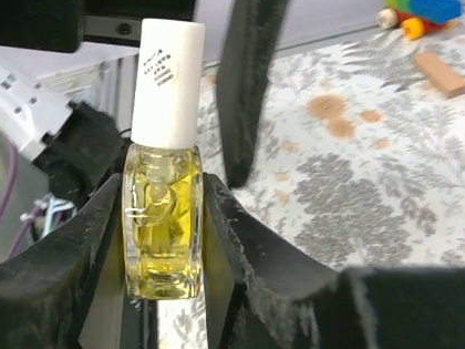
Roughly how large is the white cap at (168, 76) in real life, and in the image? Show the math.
Real span ~ 3.0 cm
Edges: (162, 148), (173, 20)
Span in pixels = sqrt((173 - 162)**2 + (148 - 20)**2) = 128 px
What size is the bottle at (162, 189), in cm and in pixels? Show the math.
Real span ~ 6.9 cm
Edges: (161, 298), (164, 20)
Span in pixels = sqrt((164 - 161)**2 + (298 - 20)**2) = 278 px
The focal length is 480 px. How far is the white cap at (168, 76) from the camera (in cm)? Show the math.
Depth = focal length * real span / span in pixels = 480 * 3.0 / 128 = 11.2 cm
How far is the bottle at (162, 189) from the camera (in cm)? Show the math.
Depth = focal length * real span / span in pixels = 480 * 6.9 / 278 = 11.9 cm
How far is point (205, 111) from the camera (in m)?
0.67
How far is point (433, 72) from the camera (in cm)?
57.4
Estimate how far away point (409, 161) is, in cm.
51.4
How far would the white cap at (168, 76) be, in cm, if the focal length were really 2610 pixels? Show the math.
Depth = focal length * real span / span in pixels = 2610 * 3.0 / 128 = 61.2 cm
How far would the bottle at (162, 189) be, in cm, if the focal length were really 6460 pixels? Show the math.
Depth = focal length * real span / span in pixels = 6460 * 6.9 / 278 = 160.3 cm
